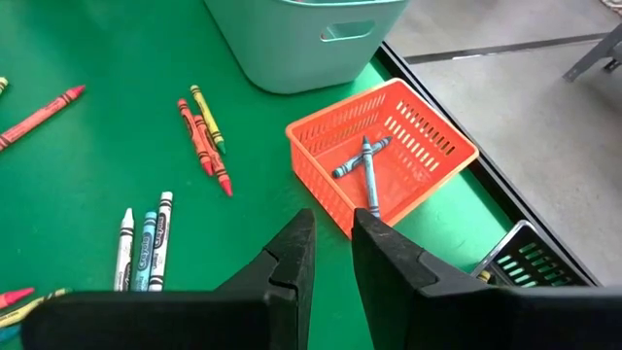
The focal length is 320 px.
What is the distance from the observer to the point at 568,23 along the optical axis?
2.898m

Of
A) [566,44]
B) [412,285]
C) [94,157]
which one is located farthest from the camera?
[566,44]

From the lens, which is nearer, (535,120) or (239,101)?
(239,101)

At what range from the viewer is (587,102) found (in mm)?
2208

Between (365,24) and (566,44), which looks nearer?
(365,24)

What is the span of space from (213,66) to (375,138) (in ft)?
0.658

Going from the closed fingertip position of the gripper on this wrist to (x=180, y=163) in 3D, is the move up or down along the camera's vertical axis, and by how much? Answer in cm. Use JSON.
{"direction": "up", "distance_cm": 2.6}

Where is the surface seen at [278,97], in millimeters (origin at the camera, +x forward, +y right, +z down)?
(355, -35, -83)

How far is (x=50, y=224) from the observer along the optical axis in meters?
0.230

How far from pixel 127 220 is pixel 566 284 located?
13.88 inches

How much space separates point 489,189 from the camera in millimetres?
345

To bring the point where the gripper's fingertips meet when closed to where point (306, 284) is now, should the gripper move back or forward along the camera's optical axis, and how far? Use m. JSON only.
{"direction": "back", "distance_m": 0.033}

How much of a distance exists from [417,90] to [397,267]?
1.218 ft

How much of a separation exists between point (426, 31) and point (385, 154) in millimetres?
2272

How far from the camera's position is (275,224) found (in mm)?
271

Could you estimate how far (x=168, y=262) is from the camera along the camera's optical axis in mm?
235

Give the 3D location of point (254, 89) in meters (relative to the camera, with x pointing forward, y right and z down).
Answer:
(0.353, -0.062, -0.092)

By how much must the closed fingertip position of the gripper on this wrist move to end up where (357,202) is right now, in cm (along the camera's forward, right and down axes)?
(18.8, 3.4, 1.0)

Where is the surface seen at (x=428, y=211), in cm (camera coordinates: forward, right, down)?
(31.5, 11.8, 3.9)

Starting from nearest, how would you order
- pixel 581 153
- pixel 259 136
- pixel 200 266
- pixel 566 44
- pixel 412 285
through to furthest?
1. pixel 412 285
2. pixel 200 266
3. pixel 259 136
4. pixel 581 153
5. pixel 566 44

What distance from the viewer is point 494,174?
34.2 centimetres

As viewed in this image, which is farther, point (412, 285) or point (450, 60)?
point (450, 60)

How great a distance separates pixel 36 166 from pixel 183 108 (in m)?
0.125

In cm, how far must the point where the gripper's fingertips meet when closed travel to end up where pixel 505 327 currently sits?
7.2

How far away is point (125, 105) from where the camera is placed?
11.90 inches

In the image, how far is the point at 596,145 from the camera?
76.47 inches

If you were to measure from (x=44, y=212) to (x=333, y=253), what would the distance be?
0.225m
